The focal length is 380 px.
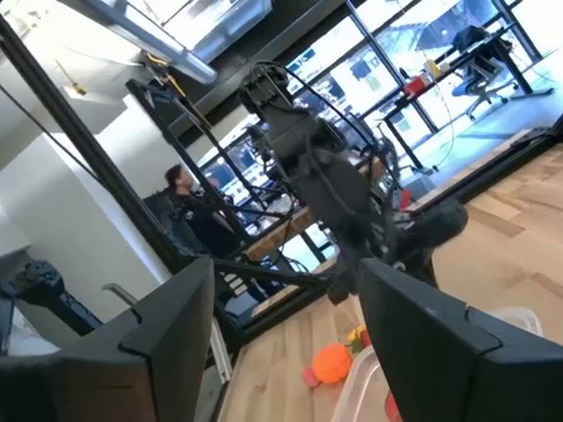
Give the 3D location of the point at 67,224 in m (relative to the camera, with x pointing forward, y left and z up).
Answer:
(3.496, 2.021, -0.127)

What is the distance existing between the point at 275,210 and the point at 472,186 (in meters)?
1.394

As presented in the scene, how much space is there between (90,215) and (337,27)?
10.317 feet

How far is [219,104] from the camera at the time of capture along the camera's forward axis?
435.5 cm

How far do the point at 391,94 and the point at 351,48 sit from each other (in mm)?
643

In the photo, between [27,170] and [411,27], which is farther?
[411,27]

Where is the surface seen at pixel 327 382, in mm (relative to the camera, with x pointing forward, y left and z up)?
(496, -59, -221)

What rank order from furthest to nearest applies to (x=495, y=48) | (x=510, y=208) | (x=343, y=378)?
(x=495, y=48), (x=510, y=208), (x=343, y=378)

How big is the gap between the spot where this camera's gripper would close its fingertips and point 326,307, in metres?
0.639

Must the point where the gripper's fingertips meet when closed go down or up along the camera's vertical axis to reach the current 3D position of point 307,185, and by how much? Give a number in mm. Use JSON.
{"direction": "up", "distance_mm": 44}

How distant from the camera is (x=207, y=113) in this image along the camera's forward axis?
4385 mm

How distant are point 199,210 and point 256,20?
2.873 metres

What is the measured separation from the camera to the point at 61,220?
349.8 cm

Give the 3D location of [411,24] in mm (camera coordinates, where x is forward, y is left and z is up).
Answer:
(3988, -1327, 1922)

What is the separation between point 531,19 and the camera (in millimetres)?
3838

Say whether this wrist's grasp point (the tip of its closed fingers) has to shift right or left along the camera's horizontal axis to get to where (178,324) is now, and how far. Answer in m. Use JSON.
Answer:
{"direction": "left", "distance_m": 0.023}

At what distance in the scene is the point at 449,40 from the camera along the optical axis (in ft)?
13.013

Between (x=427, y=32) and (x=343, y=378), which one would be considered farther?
(x=427, y=32)

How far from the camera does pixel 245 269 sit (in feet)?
2.565

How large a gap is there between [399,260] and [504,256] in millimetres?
188

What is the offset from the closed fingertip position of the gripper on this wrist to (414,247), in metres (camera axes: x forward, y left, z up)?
(0.297, -0.134, -0.020)

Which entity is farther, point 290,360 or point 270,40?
point 270,40

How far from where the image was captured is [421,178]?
12.029 ft

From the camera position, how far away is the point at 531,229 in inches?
20.48

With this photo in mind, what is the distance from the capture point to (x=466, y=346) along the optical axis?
6.5cm

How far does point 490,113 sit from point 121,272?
4.113 meters

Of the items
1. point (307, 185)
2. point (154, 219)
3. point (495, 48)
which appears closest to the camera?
point (307, 185)
